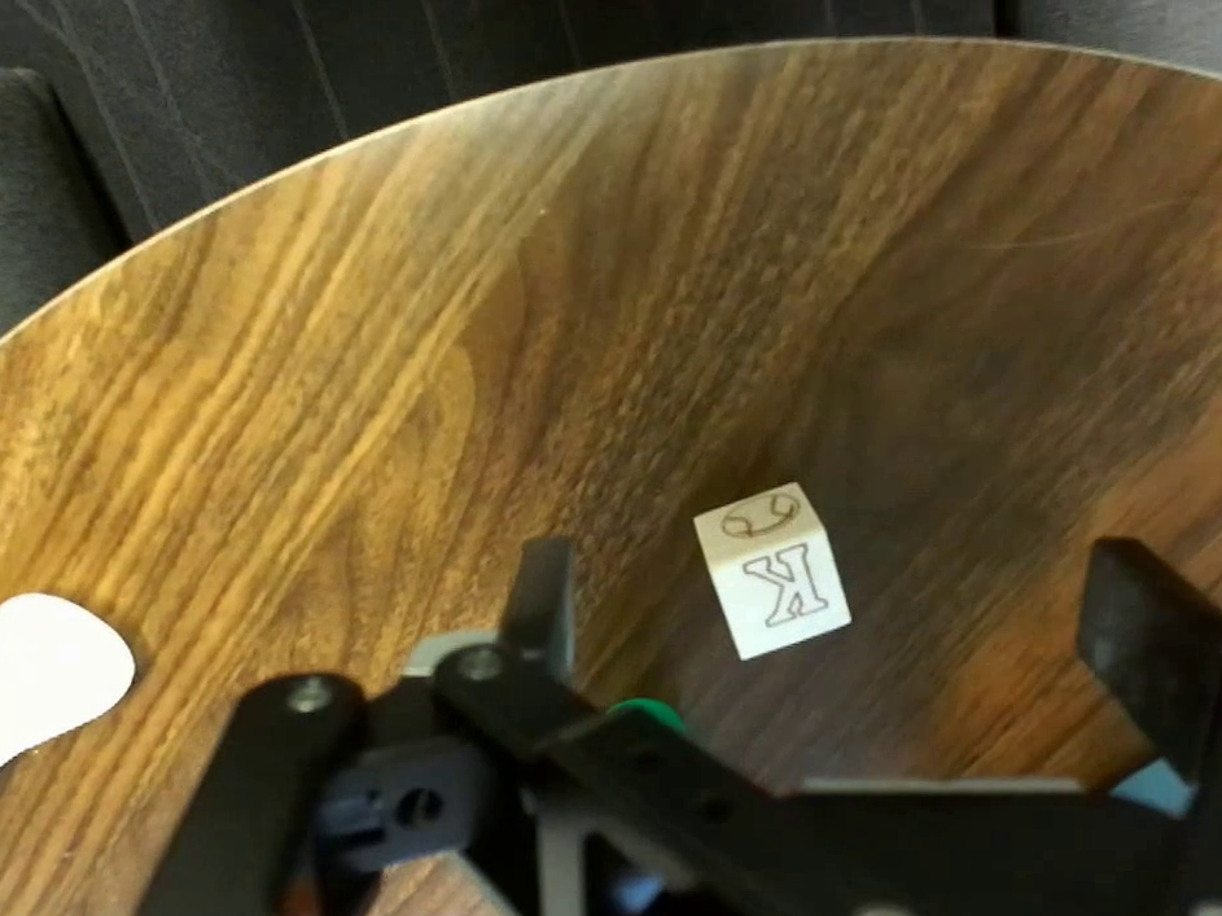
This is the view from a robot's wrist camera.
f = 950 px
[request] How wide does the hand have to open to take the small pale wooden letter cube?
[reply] Around 3.1 cm, I'd say.
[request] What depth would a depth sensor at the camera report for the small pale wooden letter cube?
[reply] That's 23.5 cm.
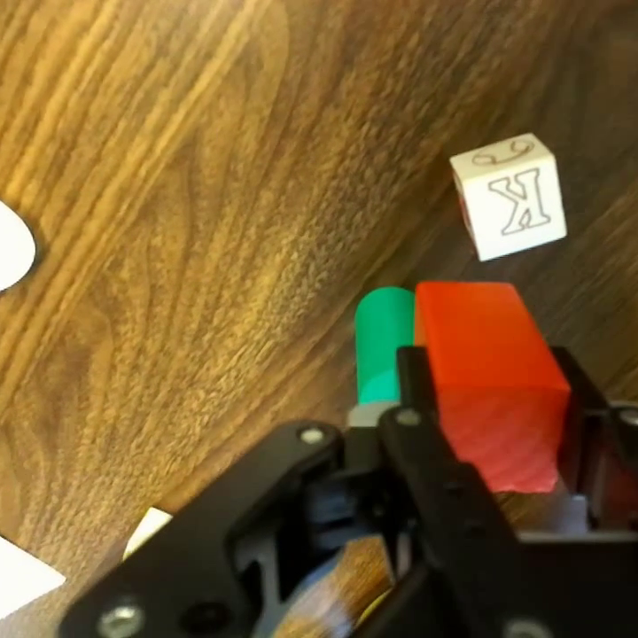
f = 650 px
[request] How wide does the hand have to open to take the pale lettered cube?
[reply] Around 3.2 cm, I'd say.
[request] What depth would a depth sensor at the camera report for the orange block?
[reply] That's 15.4 cm.
